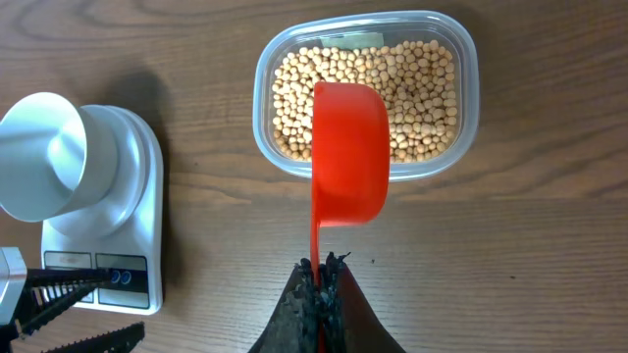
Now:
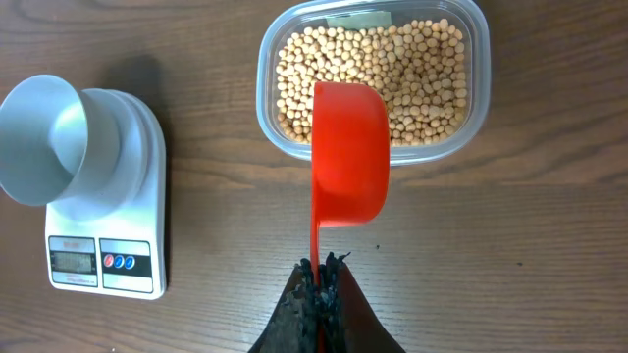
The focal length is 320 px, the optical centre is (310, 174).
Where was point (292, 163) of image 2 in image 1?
[288, 178]
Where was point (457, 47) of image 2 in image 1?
[447, 67]
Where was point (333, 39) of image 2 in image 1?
[327, 59]
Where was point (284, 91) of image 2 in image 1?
[280, 109]
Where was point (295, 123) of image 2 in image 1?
[291, 140]
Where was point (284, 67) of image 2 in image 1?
[280, 85]
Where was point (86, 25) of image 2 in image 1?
[86, 42]
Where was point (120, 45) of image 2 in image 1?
[119, 62]
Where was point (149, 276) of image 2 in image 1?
[146, 291]
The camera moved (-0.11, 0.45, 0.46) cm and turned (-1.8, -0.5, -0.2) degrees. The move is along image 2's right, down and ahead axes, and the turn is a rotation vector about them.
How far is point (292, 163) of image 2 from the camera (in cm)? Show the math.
In image 1: (288, 178)
Lens distortion: small
With the camera's turn undone = (288, 178) rotated by (1.8, 0.5, 0.2) degrees = (291, 168)
Disparity in y = 168 − 163 = 5 px, too small to triangulate
Depth ≈ 30.6 cm
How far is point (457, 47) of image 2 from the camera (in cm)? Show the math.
In image 1: (447, 67)
Lens distortion: small
With the camera's turn undone = (447, 67) rotated by (1.8, 0.5, 0.2) degrees = (452, 56)
Disparity in y = 56 − 47 = 9 px, too small to triangulate
Depth ≈ 22.1 cm
